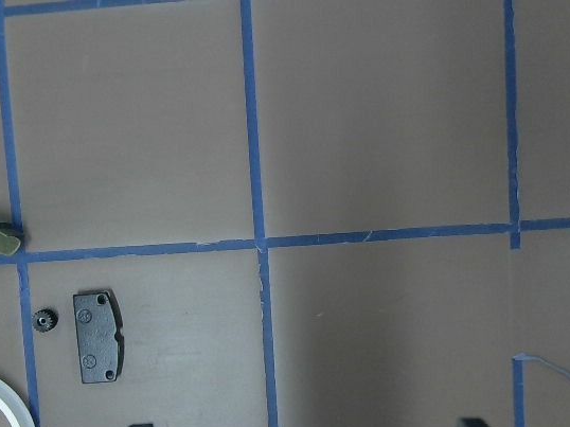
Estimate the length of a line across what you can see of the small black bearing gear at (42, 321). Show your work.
True span ≈ 2.3 cm
Opposite edges: (33, 326), (55, 314)
Span in pixels = sqrt((55 - 33)^2 + (326 - 314)^2) = 25 px
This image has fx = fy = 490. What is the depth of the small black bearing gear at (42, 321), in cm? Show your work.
Distance = focal length * true span / span in pixels = 490 * 2.3 / 25 = 45.1 cm
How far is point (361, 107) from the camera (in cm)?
46.5
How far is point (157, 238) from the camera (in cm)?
48.1
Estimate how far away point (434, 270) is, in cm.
47.3
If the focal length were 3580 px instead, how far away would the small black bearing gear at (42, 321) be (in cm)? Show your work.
Distance = focal length * true span / span in pixels = 3580 * 2.3 / 25 = 329.4 cm
